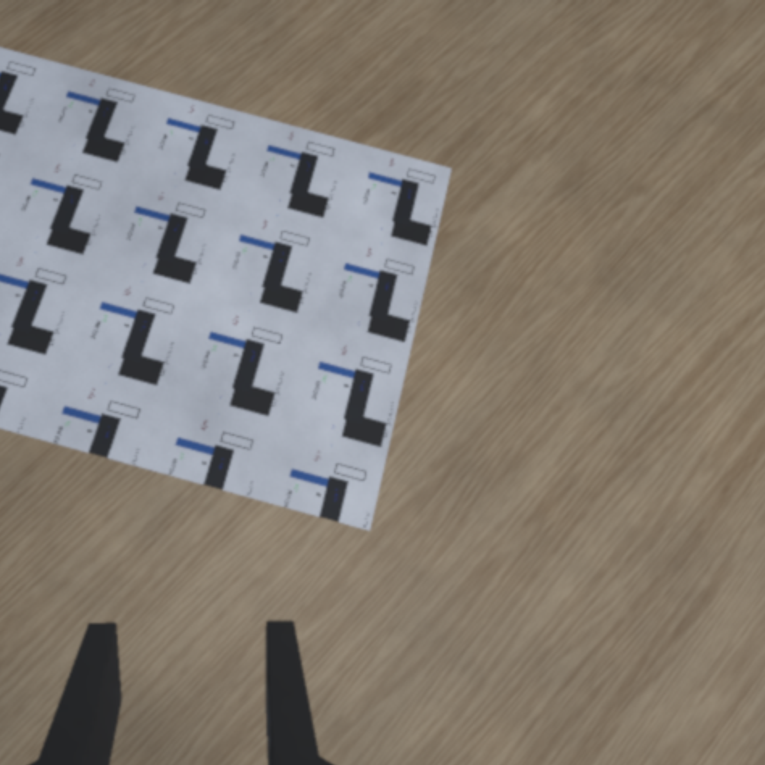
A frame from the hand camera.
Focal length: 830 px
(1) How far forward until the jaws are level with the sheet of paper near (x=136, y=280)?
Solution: 29.6 cm
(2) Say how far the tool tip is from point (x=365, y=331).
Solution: 29.3 cm
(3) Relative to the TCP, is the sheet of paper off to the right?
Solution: Nope
